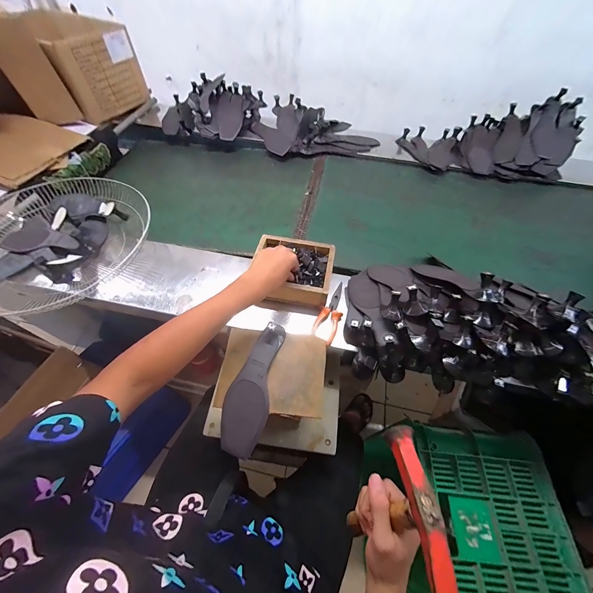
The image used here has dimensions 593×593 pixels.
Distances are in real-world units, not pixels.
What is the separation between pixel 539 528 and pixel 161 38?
266.8 centimetres

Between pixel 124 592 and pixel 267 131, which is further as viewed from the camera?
pixel 267 131

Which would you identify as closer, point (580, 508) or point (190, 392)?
point (580, 508)

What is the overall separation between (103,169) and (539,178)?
4.984 feet

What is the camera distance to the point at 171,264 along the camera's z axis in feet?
2.15

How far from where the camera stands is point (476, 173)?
0.91 m

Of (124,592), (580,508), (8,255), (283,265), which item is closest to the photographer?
(124,592)

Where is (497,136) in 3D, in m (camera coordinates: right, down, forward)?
(0.719, -0.572, 0.943)

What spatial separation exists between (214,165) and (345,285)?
0.63 meters

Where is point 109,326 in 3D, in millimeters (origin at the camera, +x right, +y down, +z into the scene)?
(-767, 124, 1082)

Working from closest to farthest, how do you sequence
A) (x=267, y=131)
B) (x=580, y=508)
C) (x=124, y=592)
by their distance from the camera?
(x=124, y=592) → (x=580, y=508) → (x=267, y=131)

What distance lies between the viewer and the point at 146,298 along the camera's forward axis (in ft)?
1.94

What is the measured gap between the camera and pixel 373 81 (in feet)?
5.26

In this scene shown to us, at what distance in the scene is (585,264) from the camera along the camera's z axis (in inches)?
27.64

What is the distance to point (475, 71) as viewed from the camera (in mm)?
1542

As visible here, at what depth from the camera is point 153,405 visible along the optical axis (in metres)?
0.99

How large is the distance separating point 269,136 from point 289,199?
1.200 feet

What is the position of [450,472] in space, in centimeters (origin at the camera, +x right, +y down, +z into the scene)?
(36.1, 41.1, 61.8)

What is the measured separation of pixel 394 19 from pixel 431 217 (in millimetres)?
1395

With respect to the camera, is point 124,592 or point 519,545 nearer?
point 124,592

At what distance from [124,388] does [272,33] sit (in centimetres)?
202.9

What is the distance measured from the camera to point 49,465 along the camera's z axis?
0.741 feet

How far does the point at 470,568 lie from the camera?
53.1 cm
